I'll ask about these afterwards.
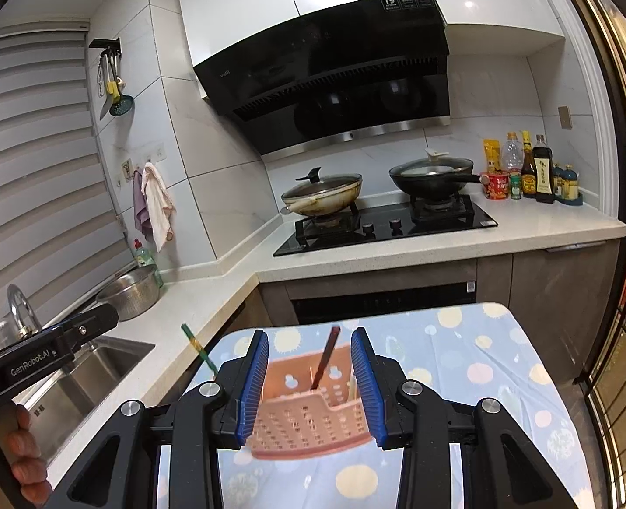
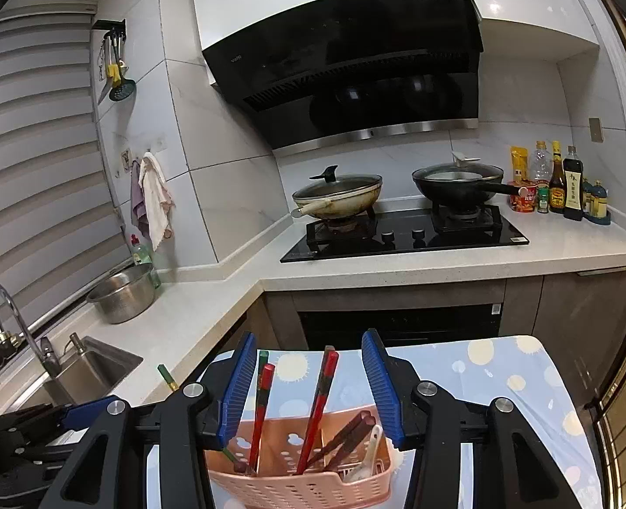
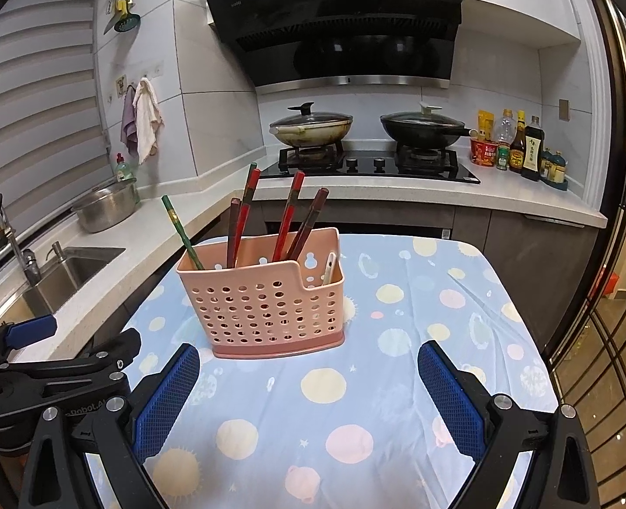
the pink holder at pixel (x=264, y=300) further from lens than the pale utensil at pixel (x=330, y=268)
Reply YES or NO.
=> NO
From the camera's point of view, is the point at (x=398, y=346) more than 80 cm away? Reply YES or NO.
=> NO
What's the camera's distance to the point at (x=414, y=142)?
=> 85.2 cm
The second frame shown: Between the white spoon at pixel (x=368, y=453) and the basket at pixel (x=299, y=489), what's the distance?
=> 9.0 cm
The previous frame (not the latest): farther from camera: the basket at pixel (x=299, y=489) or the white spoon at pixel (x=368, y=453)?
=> the white spoon
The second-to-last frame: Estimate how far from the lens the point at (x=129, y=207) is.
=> 86.1 cm
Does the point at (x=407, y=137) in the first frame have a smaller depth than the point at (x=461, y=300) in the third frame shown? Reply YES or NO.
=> NO
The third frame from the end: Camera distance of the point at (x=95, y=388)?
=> 59.0 cm
